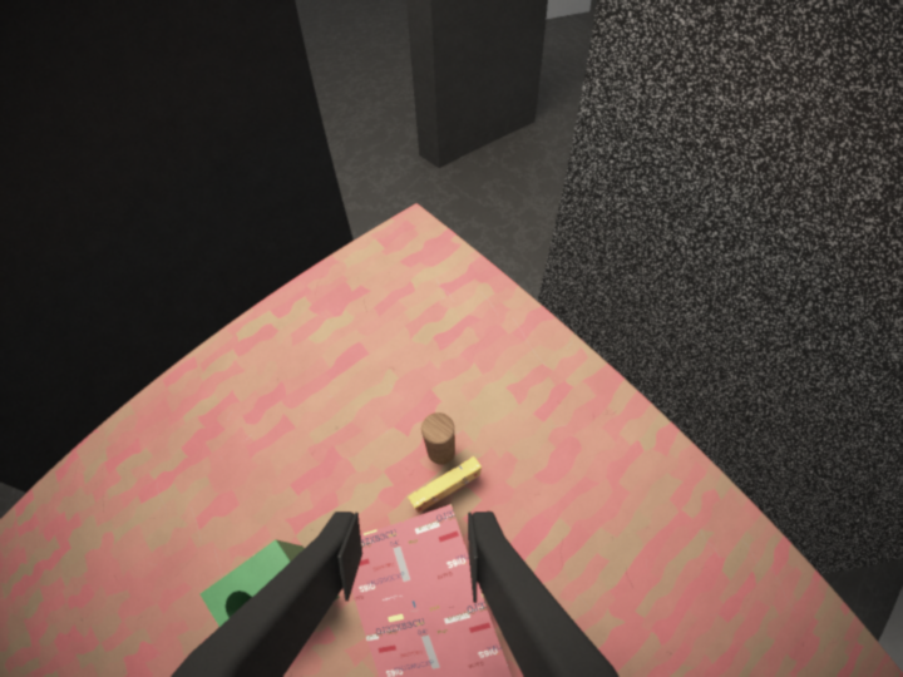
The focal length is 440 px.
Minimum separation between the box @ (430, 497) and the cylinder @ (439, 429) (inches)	0.5
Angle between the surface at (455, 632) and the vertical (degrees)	73
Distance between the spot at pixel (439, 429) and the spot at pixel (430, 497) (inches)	2.2
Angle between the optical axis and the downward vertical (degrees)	31
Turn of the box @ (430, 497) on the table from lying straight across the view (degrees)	32
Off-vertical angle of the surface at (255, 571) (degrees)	90
